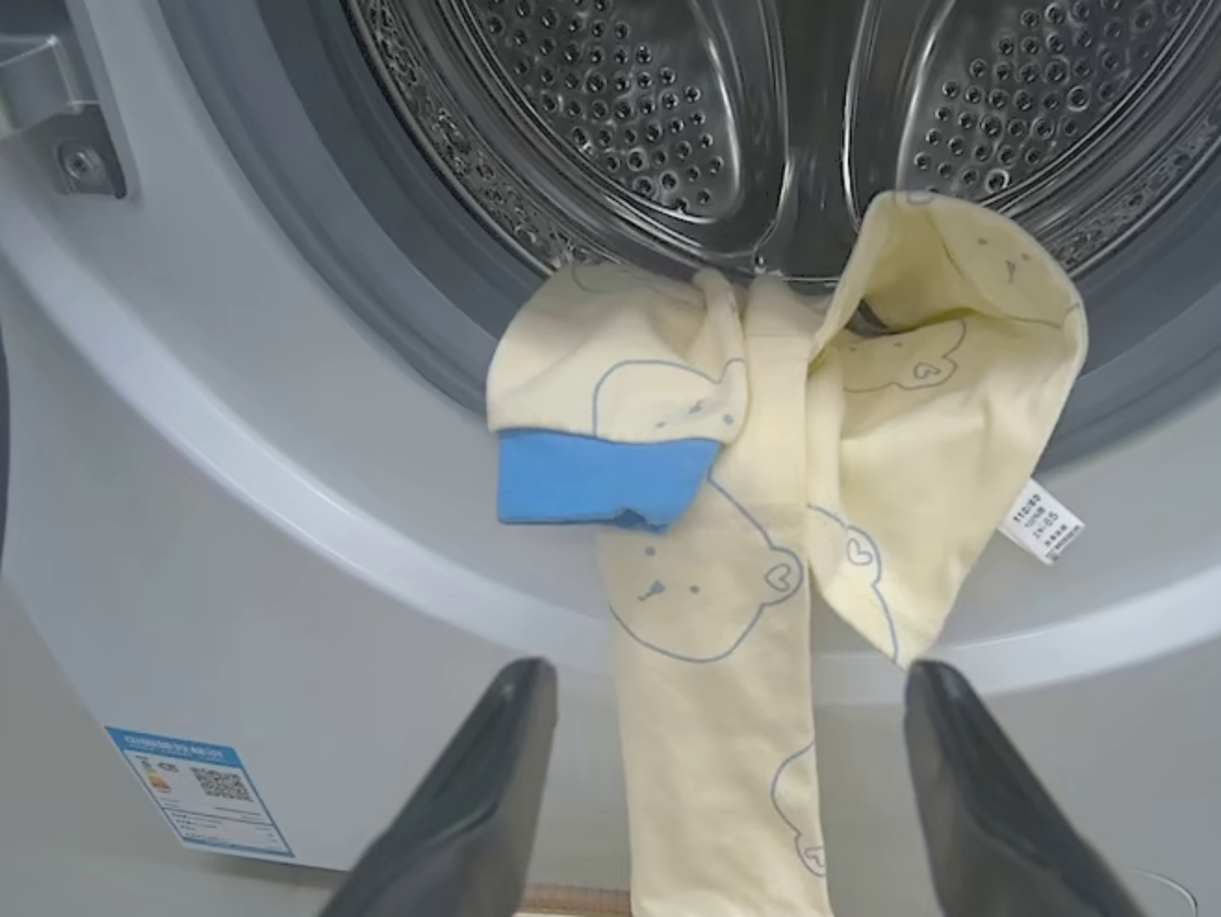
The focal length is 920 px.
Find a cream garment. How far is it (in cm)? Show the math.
Location: (860, 479)
Edge pixels: (502, 453), (935, 635)
Apparent span = √((935 − 502)² + (635 − 453)²) = 470 px
Actual span ≈ 14.6 cm
Depth = focal length × actual span / apparent span = 920 × 14.6 / 470 = 28.6 cm
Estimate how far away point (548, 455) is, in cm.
27.5
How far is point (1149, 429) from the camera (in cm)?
27.9
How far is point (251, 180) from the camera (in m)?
0.251
